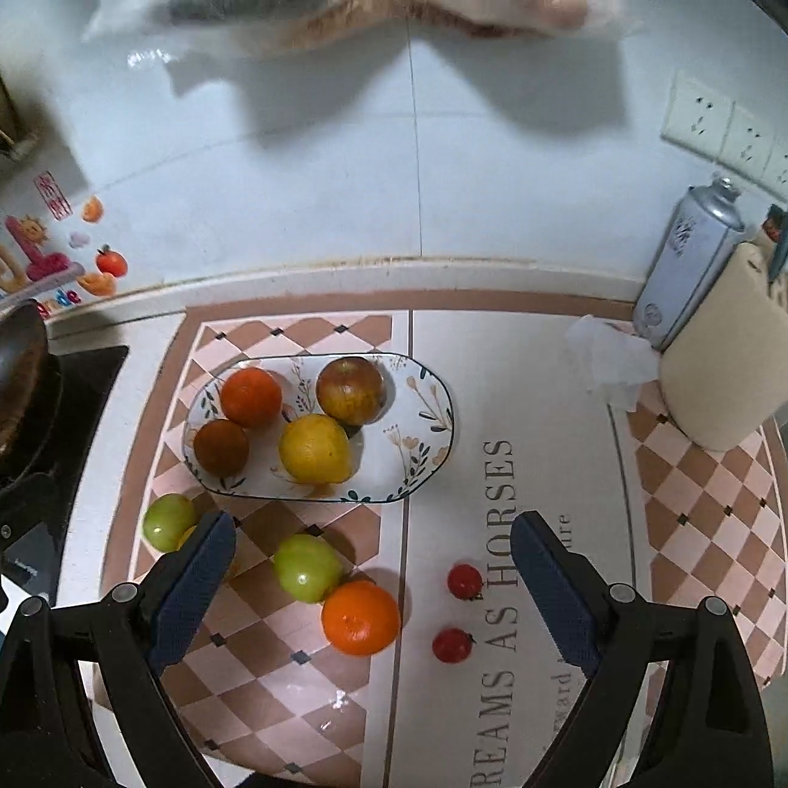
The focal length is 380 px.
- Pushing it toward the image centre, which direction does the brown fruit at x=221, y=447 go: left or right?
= right
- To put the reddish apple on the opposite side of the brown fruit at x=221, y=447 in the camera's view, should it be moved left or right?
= left
